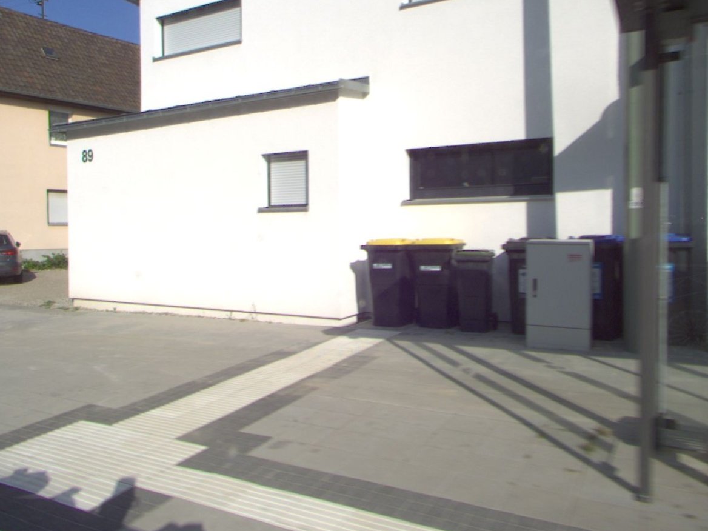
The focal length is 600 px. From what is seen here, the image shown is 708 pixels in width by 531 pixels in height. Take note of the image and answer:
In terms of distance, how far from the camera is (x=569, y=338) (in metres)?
6.04

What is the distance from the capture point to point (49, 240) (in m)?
20.9

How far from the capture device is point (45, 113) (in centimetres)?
2055

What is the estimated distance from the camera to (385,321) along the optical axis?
24.8 feet

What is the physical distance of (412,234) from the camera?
8.16m

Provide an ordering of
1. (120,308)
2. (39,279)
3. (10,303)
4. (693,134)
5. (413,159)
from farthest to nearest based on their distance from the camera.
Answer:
(39,279)
(10,303)
(120,308)
(413,159)
(693,134)

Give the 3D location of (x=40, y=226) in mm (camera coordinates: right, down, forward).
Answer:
(-11205, -1338, 20624)

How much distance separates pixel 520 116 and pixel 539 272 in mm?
2235

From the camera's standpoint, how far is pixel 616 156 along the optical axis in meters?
6.96

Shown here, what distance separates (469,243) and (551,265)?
1.81m

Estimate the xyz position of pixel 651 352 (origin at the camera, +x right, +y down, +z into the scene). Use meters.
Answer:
(2.75, 0.77, 5.73)

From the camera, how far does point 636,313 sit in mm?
5743

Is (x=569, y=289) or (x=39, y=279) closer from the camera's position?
(x=569, y=289)

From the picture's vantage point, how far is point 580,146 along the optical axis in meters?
7.13

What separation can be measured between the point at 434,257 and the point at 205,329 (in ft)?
10.2

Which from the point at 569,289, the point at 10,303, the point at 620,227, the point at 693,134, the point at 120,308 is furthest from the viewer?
the point at 10,303

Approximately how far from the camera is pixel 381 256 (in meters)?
7.47

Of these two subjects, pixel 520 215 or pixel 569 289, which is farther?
pixel 520 215

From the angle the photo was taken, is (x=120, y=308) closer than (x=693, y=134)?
No

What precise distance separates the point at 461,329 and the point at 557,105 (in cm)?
284

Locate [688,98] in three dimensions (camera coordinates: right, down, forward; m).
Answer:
(3.53, -1.70, 6.44)

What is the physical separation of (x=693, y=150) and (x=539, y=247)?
2014mm

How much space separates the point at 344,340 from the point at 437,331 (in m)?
1.17
